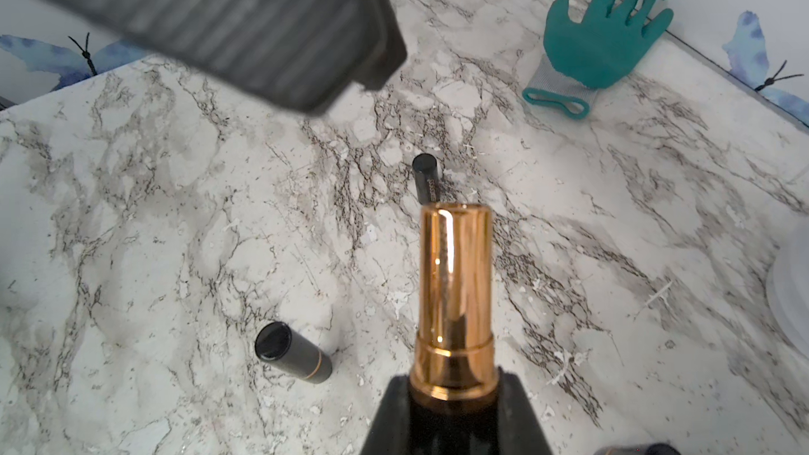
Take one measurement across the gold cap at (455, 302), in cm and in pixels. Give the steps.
Actual size ≈ 1.4 cm
Opposite edges: (420, 301), (490, 303)
Size in the image = √((490 − 420)² + (303 − 301)²) = 70 px
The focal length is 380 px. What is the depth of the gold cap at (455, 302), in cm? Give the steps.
Depth = focal length × actual size / size in the image = 380 × 1.4 / 70 = 7.6 cm
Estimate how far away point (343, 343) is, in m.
0.271
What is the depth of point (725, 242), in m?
0.302
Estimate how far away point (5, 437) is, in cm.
24.7
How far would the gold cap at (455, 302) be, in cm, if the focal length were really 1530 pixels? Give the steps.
Depth = focal length × actual size / size in the image = 1530 × 1.4 / 70 = 30.6 cm
